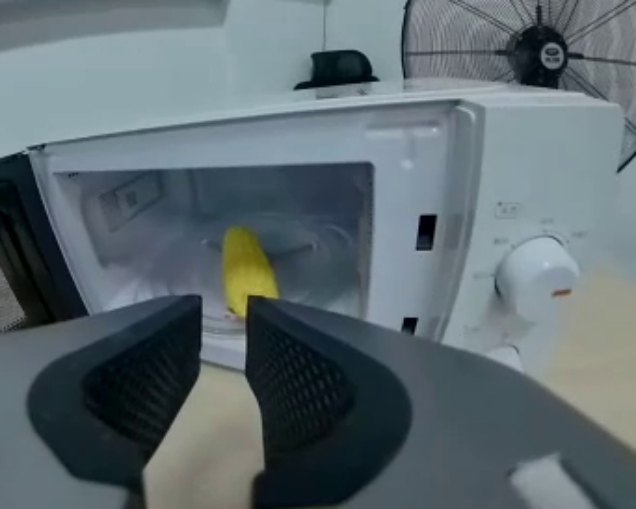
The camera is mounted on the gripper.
What's the distance from my viewpoint to the corn at 246,268? Answer in m. Tell me briefly.
Estimated at 0.273 meters.
Please report the distance between the lens and the spot at 413,246. Answer in m. Tell me briefly.
Looks like 0.177 meters.
Is distance camera to the spot at 212,194 smaller than 0.2 meters?
no
depth from camera for the spot at 6,240
Answer in m. Tell me briefly.
0.162 meters.
Work out how far the corn at 246,268 is from the spot at 413,246. Answer in m. Tell me briefly.
Roughly 0.159 meters in a straight line.
Given 0.11 meters, is the spot at 430,262 nearer the camera than that?
no
Distance of the spot at 140,266 from the lens? Answer in m. Answer in a sentence.
The spot at 140,266 sits about 0.346 meters away.
the spot at 488,179 vs the spot at 12,168, which is further away
Answer in a sentence.
My answer is the spot at 12,168.
